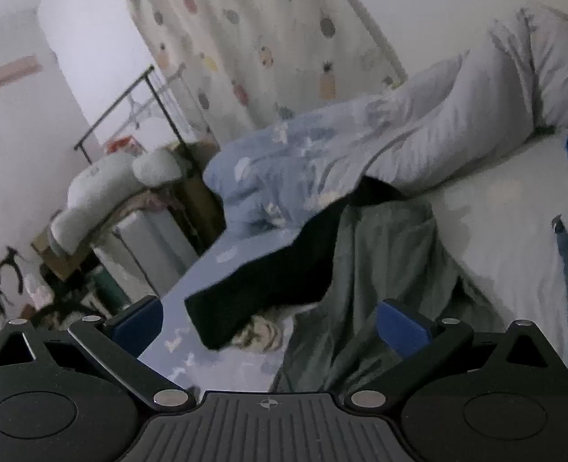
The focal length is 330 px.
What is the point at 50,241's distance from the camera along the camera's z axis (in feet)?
4.257

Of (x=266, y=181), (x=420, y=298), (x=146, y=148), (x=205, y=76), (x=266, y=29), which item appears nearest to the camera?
(x=420, y=298)

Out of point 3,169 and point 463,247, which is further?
point 3,169

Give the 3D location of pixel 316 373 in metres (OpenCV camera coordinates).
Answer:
(0.054, 0.232, 0.519)

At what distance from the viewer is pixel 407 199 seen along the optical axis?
86.6cm

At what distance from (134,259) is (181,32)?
3.941 ft

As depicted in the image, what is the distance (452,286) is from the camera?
0.473m

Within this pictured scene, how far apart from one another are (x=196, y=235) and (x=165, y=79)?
920 mm

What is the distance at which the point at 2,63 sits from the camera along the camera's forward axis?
5.308 feet

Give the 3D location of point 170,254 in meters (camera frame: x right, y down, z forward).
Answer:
(-0.552, 0.116, 1.592)

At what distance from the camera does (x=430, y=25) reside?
108.2 cm

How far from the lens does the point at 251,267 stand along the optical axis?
0.847 metres

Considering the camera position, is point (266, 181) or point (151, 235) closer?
point (266, 181)

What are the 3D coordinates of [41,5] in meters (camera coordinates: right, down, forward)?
(-1.971, -1.838, 1.752)

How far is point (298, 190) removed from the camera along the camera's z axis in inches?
41.08

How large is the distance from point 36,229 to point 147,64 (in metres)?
1.269

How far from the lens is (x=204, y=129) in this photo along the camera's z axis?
1.813m

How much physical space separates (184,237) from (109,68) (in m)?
1.297

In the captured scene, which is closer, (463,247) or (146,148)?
(463,247)

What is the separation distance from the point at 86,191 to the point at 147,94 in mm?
718

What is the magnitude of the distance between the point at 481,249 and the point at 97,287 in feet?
6.151

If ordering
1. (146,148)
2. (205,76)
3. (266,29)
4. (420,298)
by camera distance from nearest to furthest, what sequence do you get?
(420,298), (266,29), (205,76), (146,148)

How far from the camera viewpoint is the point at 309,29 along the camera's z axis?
4.249ft
